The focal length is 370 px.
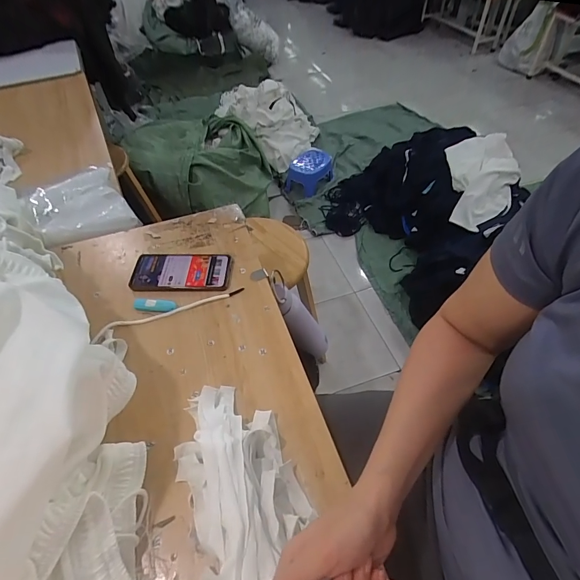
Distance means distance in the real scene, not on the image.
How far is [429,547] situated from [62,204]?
82.7cm

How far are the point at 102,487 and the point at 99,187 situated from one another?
2.115 ft

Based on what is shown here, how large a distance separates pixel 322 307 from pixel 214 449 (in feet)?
3.813

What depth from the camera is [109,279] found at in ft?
2.078

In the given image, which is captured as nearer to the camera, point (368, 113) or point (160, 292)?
point (160, 292)

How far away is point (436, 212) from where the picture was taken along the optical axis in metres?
1.567

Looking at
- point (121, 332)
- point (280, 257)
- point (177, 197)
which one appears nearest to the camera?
point (121, 332)

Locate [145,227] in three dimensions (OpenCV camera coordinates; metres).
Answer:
(-0.282, -0.121, 0.718)

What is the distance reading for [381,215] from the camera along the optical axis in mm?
1730

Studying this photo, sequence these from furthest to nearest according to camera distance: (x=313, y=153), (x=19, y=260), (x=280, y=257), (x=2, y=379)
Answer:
(x=313, y=153)
(x=280, y=257)
(x=19, y=260)
(x=2, y=379)

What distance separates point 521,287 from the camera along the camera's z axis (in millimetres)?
270

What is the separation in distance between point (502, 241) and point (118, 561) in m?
0.456

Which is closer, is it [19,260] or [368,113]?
[19,260]

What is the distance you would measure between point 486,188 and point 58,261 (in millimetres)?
1503

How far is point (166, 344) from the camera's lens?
0.550 m

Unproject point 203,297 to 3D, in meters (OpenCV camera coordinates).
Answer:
(-0.140, 0.013, 0.596)

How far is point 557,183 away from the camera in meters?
0.229

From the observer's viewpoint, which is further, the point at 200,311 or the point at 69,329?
the point at 200,311

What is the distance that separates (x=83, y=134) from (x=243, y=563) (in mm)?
1063

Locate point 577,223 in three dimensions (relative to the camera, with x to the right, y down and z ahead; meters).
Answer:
(0.168, -0.039, 0.216)

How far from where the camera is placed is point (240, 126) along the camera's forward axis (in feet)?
5.695

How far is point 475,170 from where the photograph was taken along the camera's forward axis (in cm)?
150.2

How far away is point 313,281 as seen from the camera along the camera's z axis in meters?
1.598
